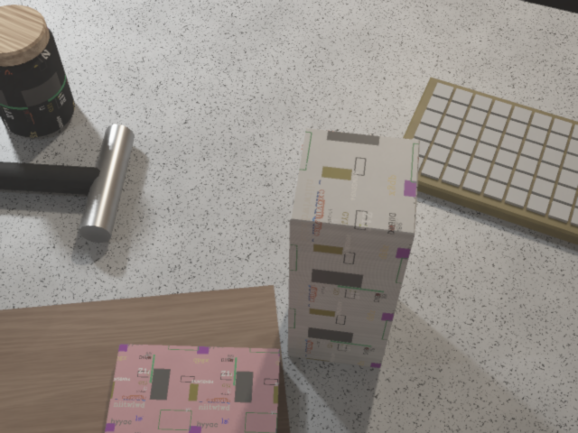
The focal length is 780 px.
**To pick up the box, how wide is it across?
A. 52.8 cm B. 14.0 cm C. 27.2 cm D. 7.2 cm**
D.

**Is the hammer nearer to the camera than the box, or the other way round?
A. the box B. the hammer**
A.

